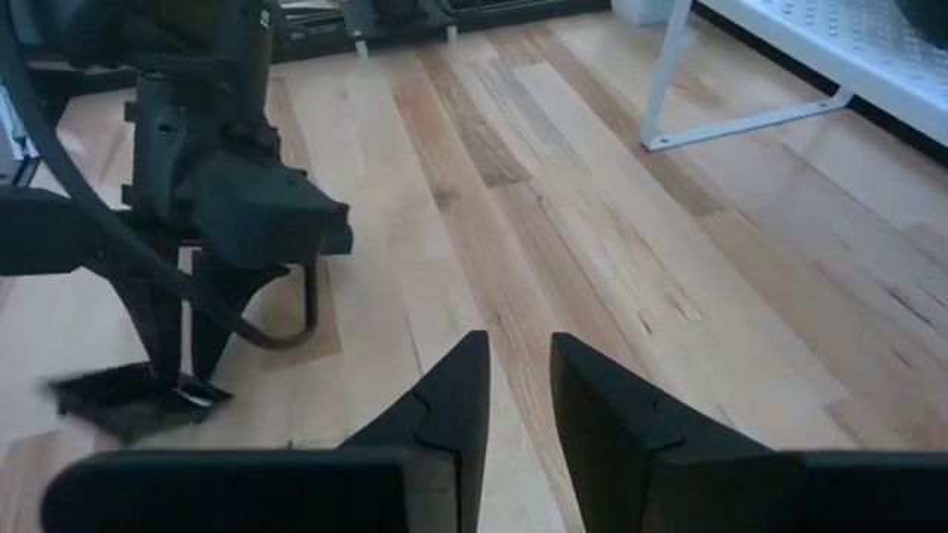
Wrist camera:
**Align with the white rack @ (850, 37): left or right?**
Right

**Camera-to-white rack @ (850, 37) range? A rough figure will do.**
About 243 mm

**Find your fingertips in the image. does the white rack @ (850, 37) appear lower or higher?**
Higher

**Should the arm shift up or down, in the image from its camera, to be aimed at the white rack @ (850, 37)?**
Up

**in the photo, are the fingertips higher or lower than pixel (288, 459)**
Higher

